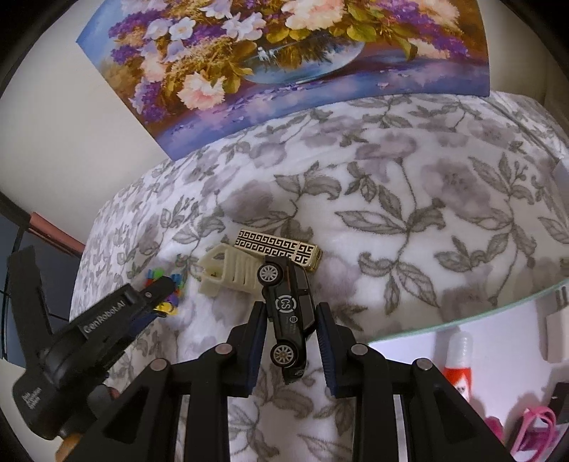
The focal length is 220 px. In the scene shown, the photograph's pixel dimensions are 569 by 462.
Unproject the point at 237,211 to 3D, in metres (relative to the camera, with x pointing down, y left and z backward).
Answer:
(-0.041, 0.053, -0.222)

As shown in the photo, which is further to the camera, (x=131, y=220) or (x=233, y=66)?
(x=131, y=220)

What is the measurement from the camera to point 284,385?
0.147 metres

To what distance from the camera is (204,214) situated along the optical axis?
232 mm

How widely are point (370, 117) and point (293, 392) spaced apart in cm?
29.4

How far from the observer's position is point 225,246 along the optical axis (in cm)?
15.8

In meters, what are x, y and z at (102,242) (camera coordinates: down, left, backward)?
(-0.020, 0.482, -0.414)

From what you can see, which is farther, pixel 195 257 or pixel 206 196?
pixel 206 196

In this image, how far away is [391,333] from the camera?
0.436 feet

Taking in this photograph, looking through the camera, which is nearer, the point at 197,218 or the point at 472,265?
the point at 472,265

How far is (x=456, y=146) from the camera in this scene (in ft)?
0.516

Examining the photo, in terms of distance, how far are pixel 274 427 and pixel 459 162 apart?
0.953 feet

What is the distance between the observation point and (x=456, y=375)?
89 mm

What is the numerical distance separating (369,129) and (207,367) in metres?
0.256

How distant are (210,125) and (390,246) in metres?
0.326

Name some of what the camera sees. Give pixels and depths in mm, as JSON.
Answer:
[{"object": "gold-and-black patterned rectangular lighter", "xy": [279, 247], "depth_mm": 179}]

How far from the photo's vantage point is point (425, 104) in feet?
0.633

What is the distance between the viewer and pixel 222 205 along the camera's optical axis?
0.741 feet
